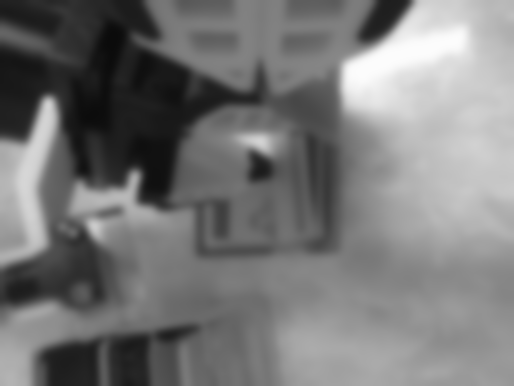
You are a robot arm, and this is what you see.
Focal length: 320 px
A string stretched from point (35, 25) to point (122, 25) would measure 3.5cm.
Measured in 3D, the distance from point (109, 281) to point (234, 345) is 12.8cm.
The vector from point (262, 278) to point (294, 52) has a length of 16.6cm.
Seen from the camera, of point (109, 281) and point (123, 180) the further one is point (123, 180).
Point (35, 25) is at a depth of 10.9cm.
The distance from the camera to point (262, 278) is 20.9cm.
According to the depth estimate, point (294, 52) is 7.0cm from the camera.
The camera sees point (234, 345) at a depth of 20.0cm.
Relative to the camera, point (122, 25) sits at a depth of 10.1cm.
